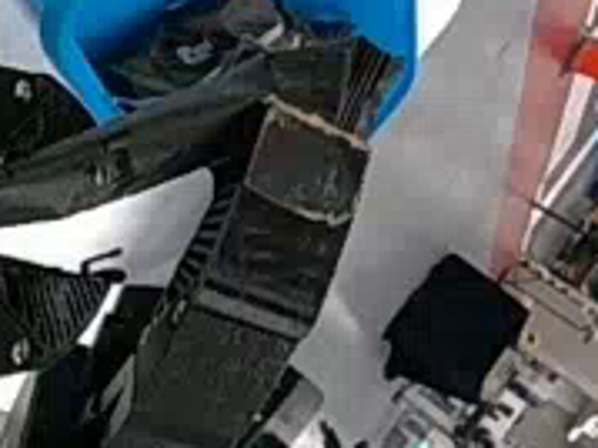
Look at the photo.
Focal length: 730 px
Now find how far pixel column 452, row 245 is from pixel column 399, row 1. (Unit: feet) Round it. 15
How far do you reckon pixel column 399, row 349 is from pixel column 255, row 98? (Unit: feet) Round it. 16
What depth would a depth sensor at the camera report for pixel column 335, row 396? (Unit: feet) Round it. 16
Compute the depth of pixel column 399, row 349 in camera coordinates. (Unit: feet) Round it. 16
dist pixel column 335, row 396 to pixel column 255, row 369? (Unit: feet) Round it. 16
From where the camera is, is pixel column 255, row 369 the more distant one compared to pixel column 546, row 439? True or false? false
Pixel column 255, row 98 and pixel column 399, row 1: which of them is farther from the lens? pixel column 399, row 1
